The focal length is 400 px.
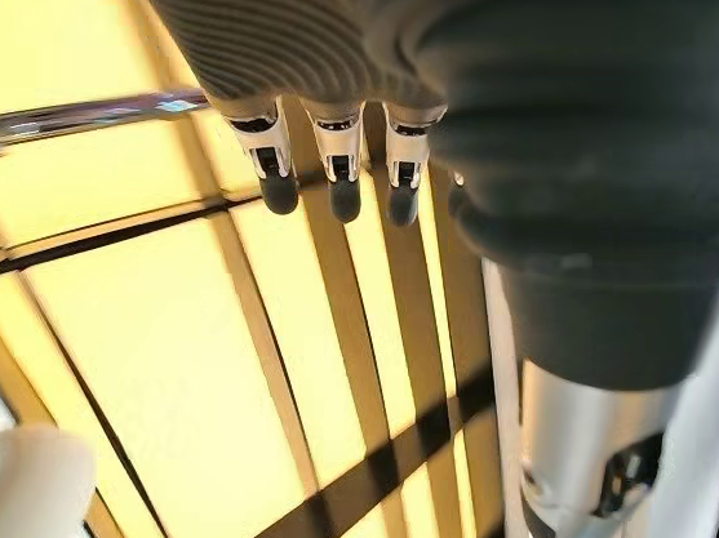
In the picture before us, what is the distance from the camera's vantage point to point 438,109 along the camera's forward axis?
0.424ft

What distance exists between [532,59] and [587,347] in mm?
45

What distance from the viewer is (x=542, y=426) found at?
0.249 feet

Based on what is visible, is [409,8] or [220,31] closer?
[409,8]

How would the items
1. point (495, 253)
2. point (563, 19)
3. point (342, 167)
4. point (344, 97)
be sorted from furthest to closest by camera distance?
point (342, 167), point (344, 97), point (495, 253), point (563, 19)

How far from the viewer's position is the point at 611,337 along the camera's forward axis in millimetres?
64

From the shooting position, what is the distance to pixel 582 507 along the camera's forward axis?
74mm

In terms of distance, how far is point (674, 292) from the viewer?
0.193ft

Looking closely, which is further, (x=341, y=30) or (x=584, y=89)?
(x=341, y=30)

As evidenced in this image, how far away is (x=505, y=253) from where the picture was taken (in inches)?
2.69

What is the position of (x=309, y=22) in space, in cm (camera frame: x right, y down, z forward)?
(-0.9, -4.5, 7.9)

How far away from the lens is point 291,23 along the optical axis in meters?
0.08

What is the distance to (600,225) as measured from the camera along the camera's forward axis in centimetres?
5.9

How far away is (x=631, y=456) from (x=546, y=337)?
2.6 cm

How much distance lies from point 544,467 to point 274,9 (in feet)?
0.33

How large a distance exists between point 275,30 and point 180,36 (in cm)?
2.3

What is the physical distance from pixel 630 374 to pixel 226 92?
10.8 centimetres

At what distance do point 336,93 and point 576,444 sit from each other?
0.09 m

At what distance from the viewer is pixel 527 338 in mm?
74

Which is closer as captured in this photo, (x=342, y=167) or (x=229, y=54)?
(x=229, y=54)

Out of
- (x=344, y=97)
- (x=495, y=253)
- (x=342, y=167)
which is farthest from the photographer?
(x=342, y=167)

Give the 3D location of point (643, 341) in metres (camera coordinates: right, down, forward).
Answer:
(0.045, 0.012, 0.063)

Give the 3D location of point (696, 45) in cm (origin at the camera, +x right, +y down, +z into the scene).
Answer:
(3.9, -2.6, 4.7)
